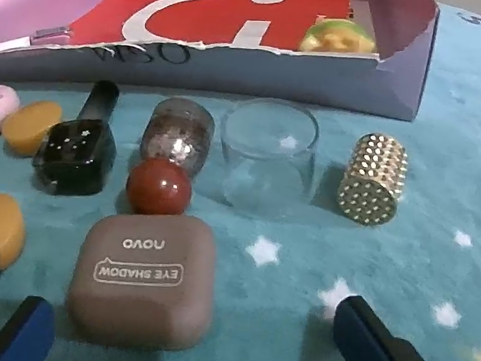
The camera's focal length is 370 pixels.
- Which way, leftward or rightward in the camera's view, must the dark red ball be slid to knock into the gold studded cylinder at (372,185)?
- rightward
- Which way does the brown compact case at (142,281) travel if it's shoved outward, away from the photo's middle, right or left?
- left
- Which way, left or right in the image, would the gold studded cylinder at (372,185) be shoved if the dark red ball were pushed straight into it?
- right
